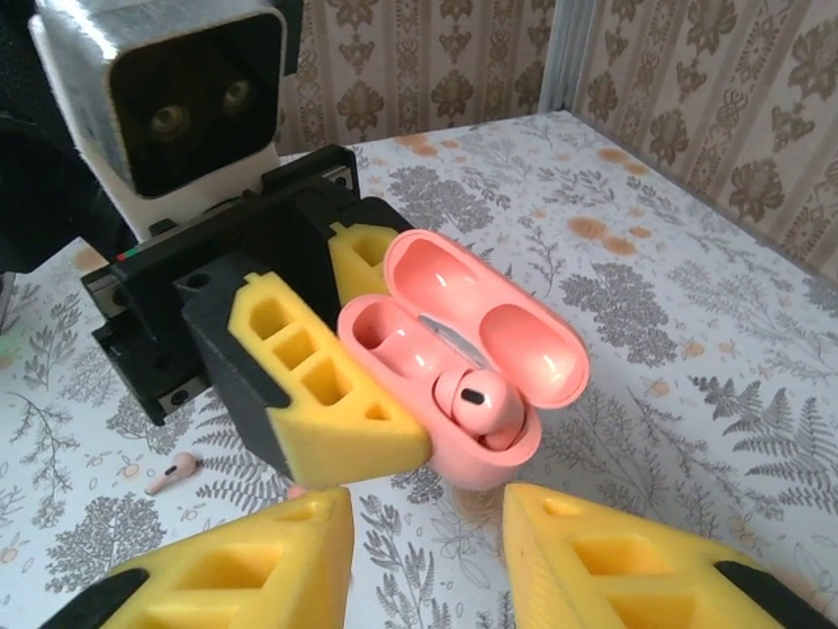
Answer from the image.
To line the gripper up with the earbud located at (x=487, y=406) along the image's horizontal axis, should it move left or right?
Right.

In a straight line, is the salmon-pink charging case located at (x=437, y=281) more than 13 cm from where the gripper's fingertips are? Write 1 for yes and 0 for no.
0

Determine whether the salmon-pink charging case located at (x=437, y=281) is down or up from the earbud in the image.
Up.

